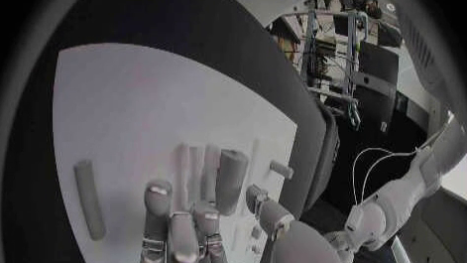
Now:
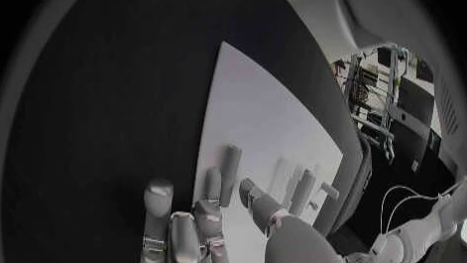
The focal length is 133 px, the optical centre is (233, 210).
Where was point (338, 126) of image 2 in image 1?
[282, 90]
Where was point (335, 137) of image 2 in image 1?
[280, 104]
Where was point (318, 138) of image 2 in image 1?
[248, 106]
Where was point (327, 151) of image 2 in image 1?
[270, 122]
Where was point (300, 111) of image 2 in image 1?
[202, 74]
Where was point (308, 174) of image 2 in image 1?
[228, 155]
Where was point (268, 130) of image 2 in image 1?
[144, 115]
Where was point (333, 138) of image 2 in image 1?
[277, 105]
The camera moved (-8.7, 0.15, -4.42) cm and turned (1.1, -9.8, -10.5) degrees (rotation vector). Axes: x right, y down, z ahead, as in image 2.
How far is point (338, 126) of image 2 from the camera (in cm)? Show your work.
Same point in image 1: (282, 90)
Lens distortion: too large to triangulate
Depth by eye ≈ 23.2 cm
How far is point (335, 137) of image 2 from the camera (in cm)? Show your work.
Same point in image 1: (280, 104)
Lens distortion: too large to triangulate
Depth by eye ≈ 24.3 cm
